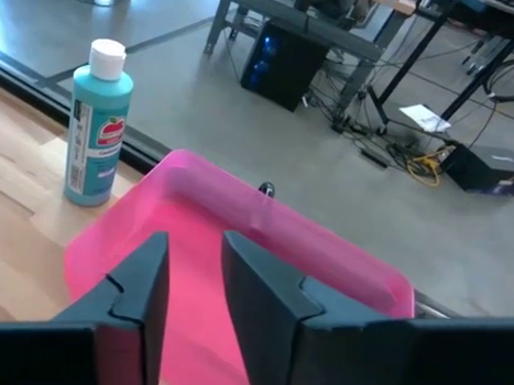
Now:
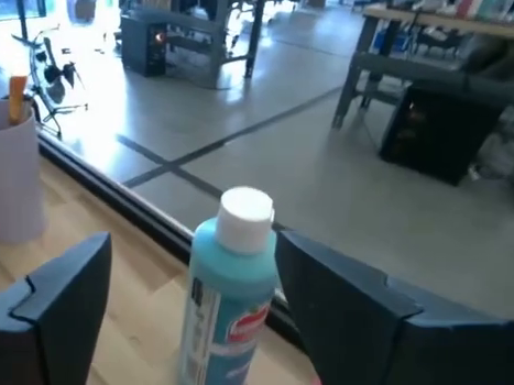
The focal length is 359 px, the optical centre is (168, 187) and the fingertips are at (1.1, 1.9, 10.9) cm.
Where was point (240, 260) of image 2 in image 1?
[105, 83]
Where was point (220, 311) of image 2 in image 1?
[92, 121]
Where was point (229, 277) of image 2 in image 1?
[98, 95]
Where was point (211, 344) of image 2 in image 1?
[87, 149]
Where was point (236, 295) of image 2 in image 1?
[102, 107]
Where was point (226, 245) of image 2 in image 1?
[96, 75]
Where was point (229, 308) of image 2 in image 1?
[98, 118]
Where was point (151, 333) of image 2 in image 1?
[43, 170]
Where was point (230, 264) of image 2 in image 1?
[99, 86]
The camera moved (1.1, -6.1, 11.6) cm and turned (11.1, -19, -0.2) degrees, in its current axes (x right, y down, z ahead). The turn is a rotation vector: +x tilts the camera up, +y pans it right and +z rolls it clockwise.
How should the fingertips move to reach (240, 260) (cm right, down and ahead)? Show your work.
Same point in image 1: (105, 83)
Lens distortion: small
Without the rotation = (105, 83) rotated by (-11.1, 19, 0.2) degrees = (226, 156)
Disparity in y = 156 - 260 = -104 px
Pixels from centre = 156 - 187 = -31 px
Depth = (focal length * move down - pixels from centre * move ahead) / disparity = (359 * (-6.1) - (-31) * 11.6) / (-104) = (-2189.9 - (-359.6)) / (-104) = -1830.3 / (-104) = 17.6 cm
Right of the camera = (x - centre x) * depth / focal length = (240 - 168) * 17.6 / 359 = 3.5 cm
Down from the camera = (y - centre y) * depth / focal length = (260 - 187) * 17.6 / 359 = 3.6 cm
Offset = (right, down, depth) - fingertips = (3.5, 3.6, 17.6) - (1.1, 1.9, 10.9) = (2.4, 1.7, 6.7) cm
If I closed now, would that point be between the fingertips? no
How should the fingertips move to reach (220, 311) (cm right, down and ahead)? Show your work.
Same point in image 1: (92, 121)
Lens distortion: small
Without the rotation = (92, 121) rotated by (-11.1, 19, 0.2) degrees = (213, 192)
Disparity in y = 192 - 311 = -119 px
Pixels from centre = 192 - 187 = 5 px
Depth = (focal length * move down - pixels from centre * move ahead) / disparity = (359 * (-6.1) - 5 * 11.6) / (-119) = (-2189.9 - 58) / (-119) = -2247.9 / (-119) = 18.9 cm
Right of the camera = (x - centre x) * depth / focal length = (220 - 168) * 18.9 / 359 = 2.7 cm
Down from the camera = (y - centre y) * depth / focal length = (311 - 187) * 18.9 / 359 = 6.5 cm
Offset = (right, down, depth) - fingertips = (2.7, 6.5, 18.9) - (1.1, 1.9, 10.9) = (1.6, 4.6, 8.0) cm
If I closed now, would that point be between the fingertips? no
